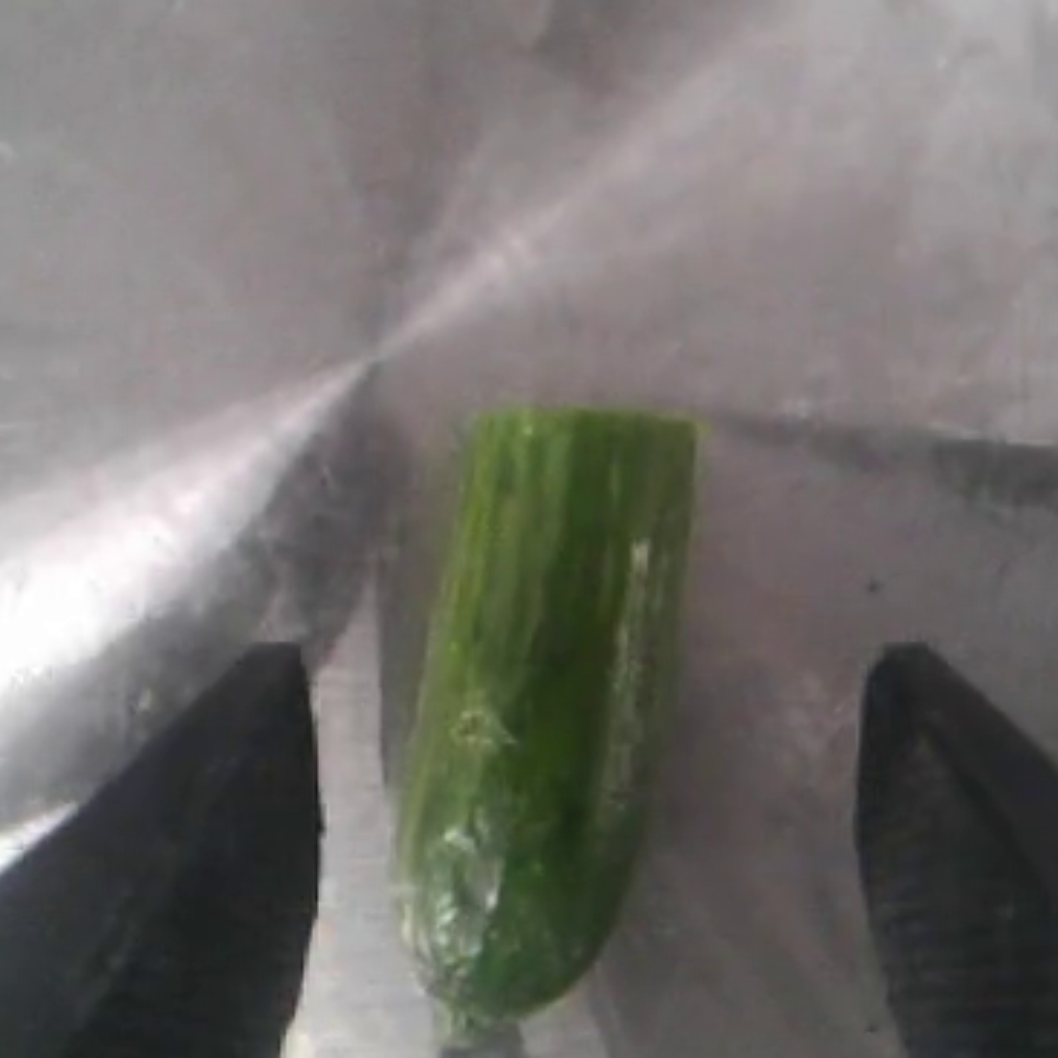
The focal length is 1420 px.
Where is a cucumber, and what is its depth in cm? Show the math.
Position in the image: (556, 622)
Opposite edges: (489, 1027), (592, 411)
Span in pixels = √((592 − 489)² + (1027 − 411)²) = 625 px
Real span ≈ 6.0 cm
Depth = focal length × real span ÷ span in pixels = 1420 × 6.0 ÷ 625 = 13.6 cm
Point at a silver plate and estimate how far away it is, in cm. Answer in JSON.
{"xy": [169, 122], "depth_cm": 15.7}
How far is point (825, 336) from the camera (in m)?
0.17
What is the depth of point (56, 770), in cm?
15.0
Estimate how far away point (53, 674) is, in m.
0.15
